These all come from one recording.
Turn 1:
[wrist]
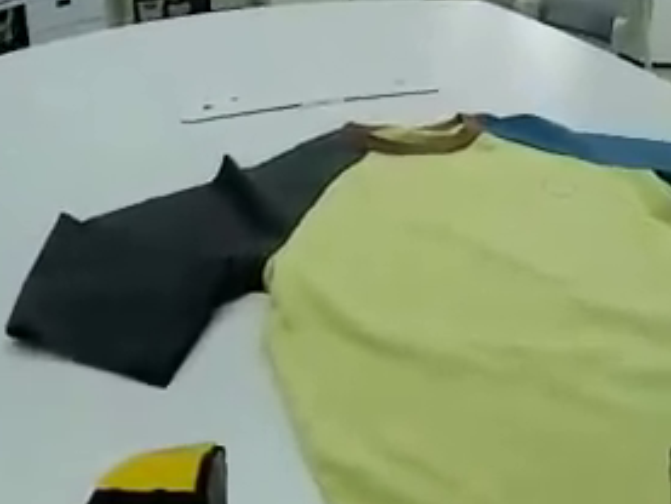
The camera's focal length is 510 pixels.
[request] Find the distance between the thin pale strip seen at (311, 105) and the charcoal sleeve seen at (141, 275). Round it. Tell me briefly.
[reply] It's about 12 inches.
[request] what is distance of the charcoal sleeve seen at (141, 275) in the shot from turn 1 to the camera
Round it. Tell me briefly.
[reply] Roughly 12 inches from the viewpoint.
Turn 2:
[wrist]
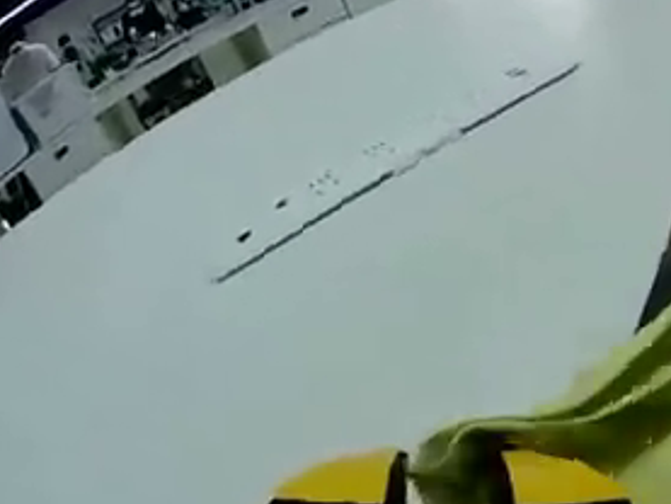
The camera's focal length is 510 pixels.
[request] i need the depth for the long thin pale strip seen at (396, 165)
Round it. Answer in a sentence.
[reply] The long thin pale strip seen at (396, 165) sits about 12 inches away.
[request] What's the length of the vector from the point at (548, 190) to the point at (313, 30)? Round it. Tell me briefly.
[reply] roughly 82 inches
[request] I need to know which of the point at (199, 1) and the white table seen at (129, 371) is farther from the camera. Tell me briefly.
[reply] The point at (199, 1) is the more distant one.
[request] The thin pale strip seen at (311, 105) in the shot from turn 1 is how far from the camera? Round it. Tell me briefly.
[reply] It's 22 inches away.
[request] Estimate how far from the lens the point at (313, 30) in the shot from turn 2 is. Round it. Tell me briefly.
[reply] The depth is 82 inches.
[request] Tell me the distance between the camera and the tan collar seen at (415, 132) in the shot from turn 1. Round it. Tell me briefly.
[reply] 18 inches, roughly.
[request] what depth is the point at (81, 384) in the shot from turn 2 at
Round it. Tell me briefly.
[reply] It's roughly 11 inches from the lens.
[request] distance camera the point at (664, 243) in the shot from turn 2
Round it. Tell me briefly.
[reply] It's about 7 inches away.
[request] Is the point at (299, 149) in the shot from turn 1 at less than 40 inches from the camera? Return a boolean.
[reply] True
